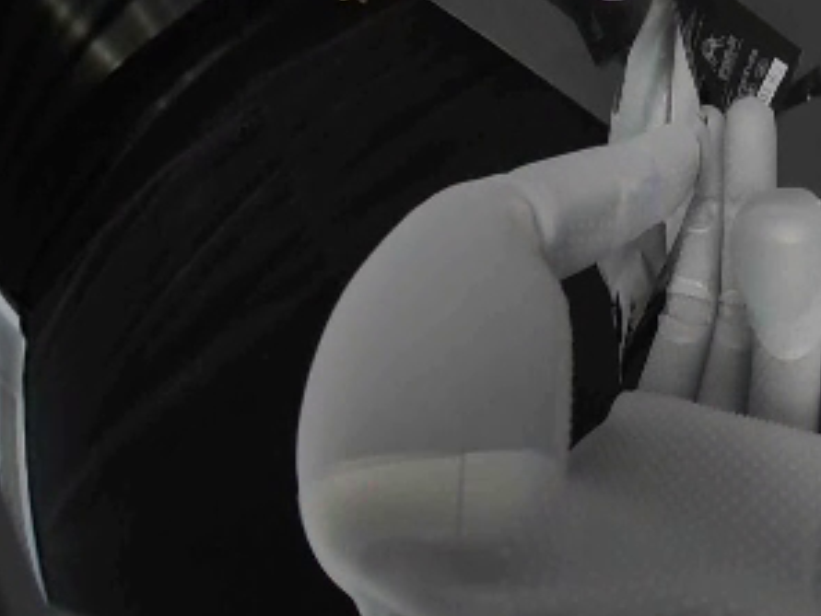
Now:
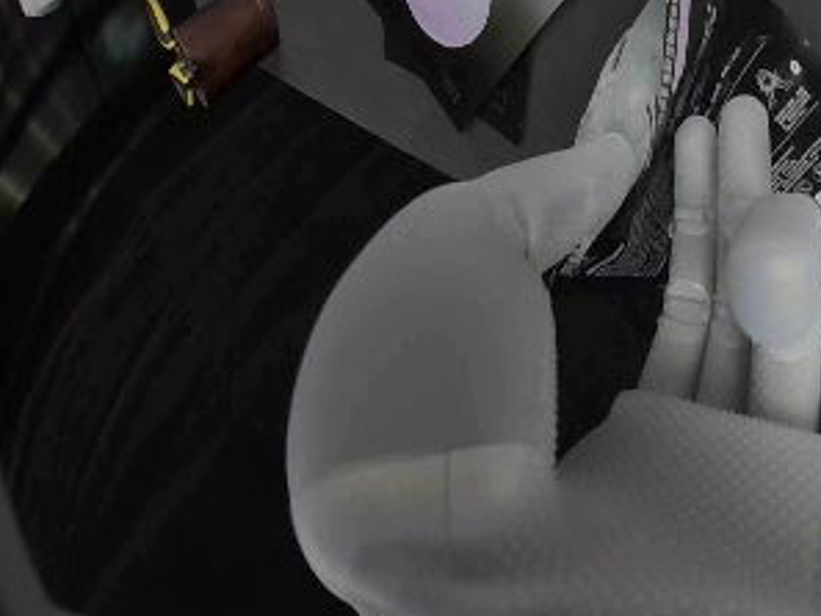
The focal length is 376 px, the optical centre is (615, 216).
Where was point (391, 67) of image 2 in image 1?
[545, 5]
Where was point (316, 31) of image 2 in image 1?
out of view
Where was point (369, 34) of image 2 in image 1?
out of view
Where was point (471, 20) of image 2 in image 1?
out of view
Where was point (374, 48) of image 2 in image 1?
out of view
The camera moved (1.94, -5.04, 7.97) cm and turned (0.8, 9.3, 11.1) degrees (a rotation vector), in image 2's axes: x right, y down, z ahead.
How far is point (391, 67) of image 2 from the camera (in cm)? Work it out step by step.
In image 1: (545, 5)
Lens distortion: too large to triangulate
Estimated depth ≈ 26.3 cm
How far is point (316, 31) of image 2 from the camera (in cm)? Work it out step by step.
In image 1: out of view, so can't triangulate
Estimated depth ≈ 28.0 cm
